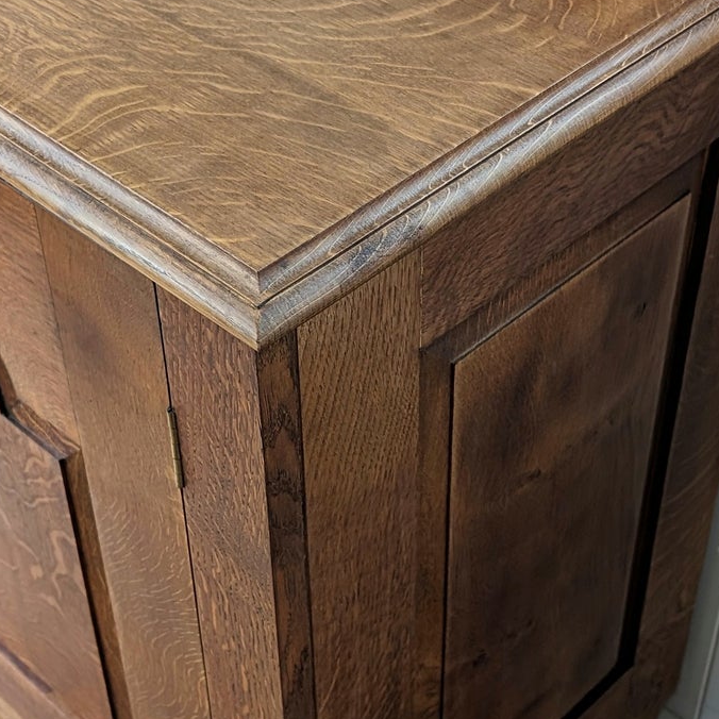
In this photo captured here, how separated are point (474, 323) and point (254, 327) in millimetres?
187

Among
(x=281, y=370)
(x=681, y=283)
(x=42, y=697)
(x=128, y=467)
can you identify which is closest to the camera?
(x=281, y=370)

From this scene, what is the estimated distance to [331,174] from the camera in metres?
0.64

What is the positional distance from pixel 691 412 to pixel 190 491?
41cm

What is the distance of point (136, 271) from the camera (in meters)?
0.67

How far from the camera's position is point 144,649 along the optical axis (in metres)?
0.90

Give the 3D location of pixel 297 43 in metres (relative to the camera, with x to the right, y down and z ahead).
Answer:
(-0.03, -0.15, 0.72)

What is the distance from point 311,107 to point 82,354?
0.18 m

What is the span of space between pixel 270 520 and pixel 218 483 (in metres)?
0.03

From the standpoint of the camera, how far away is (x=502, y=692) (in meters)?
1.01

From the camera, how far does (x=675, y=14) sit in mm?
735

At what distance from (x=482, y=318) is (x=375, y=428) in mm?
80

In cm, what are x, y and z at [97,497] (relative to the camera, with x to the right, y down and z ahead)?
(-15, 8, 83)

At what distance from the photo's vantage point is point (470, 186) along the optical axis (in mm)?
649

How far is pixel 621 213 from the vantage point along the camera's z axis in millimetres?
806

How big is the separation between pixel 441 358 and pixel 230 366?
5.2 inches

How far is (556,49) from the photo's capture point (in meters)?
0.71

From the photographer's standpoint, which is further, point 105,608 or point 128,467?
point 105,608

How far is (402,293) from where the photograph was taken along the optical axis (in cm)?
68

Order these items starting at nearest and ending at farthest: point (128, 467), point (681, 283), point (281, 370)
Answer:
point (281, 370) → point (128, 467) → point (681, 283)

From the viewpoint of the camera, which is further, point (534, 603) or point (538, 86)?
point (534, 603)

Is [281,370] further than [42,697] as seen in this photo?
No

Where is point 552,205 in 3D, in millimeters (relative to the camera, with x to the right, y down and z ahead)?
(95, -75, 737)
